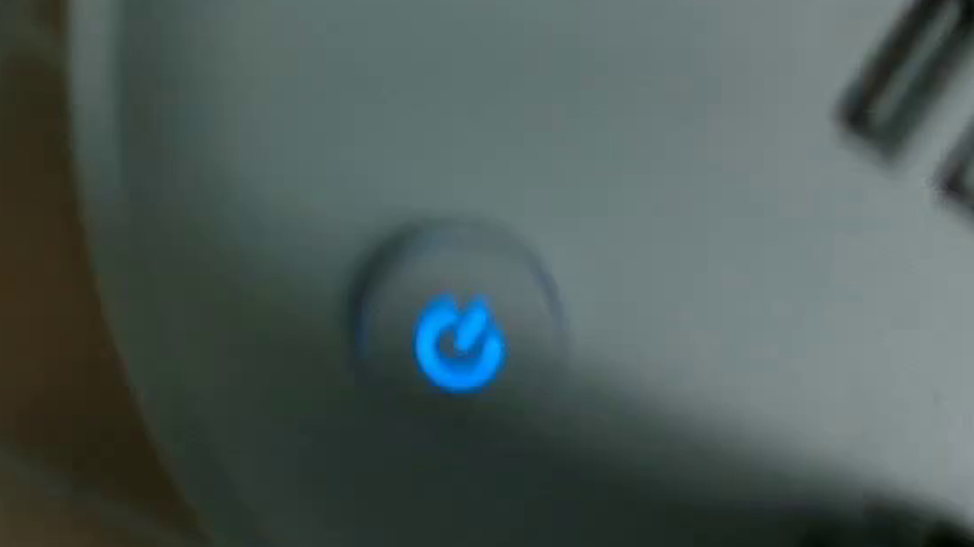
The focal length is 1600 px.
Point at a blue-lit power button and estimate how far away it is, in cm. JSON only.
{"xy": [459, 314], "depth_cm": 12.2}
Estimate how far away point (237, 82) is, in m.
0.12
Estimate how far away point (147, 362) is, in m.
0.13
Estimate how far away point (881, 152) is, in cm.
11.9
